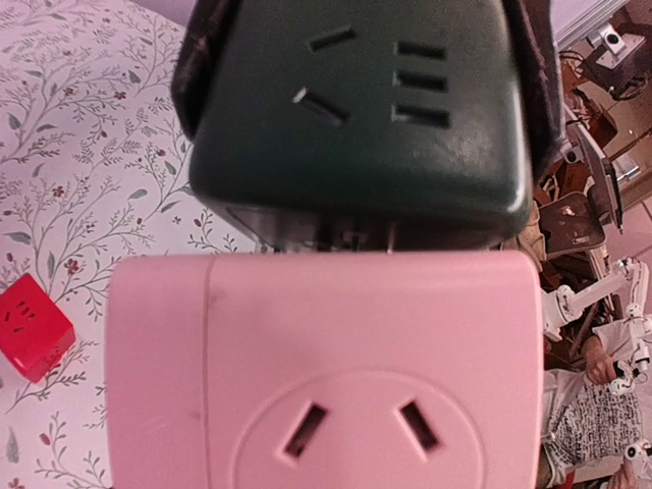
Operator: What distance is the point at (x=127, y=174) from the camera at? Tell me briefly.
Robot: Roughly 359 millimetres.
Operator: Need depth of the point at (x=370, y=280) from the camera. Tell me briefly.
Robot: 41 millimetres, roughly.
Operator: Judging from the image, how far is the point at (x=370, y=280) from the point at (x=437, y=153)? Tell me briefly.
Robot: Roughly 21 millimetres.
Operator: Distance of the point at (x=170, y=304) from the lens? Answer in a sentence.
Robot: It's roughly 41 millimetres from the lens.
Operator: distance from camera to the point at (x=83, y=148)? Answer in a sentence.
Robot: That's 334 millimetres.
